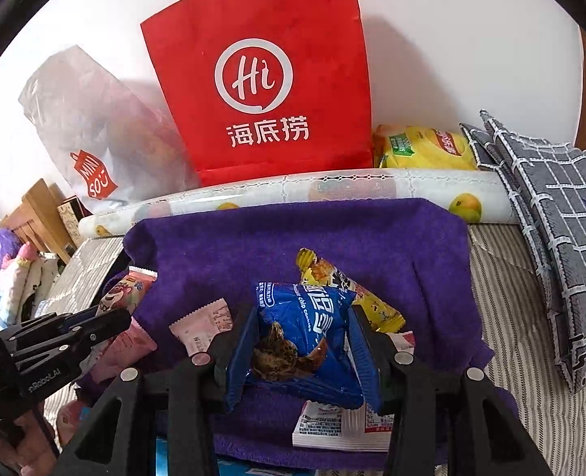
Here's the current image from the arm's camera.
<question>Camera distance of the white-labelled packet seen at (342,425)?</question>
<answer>The camera is separated from the white-labelled packet seen at (342,425) by 9.9 centimeters.</answer>
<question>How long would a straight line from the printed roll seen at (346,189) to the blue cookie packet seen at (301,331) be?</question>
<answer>The 3D distance between the printed roll seen at (346,189) and the blue cookie packet seen at (301,331) comes to 15.7 centimeters.</answer>
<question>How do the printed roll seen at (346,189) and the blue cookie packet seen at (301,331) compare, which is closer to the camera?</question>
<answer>In the depth comparison of the printed roll seen at (346,189) and the blue cookie packet seen at (301,331), the closer one is the blue cookie packet.</answer>
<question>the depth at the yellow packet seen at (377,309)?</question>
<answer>The depth of the yellow packet seen at (377,309) is 15.3 centimeters.</answer>
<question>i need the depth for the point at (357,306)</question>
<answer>The range from the camera to the point at (357,306) is 11.1 centimeters.</answer>
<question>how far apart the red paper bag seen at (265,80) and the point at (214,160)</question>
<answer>The direct distance between the red paper bag seen at (265,80) and the point at (214,160) works out to 12.5 centimeters.</answer>
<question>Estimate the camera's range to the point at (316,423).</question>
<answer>From the viewpoint of this photo, the point at (316,423) is 10.5 centimeters away.</answer>
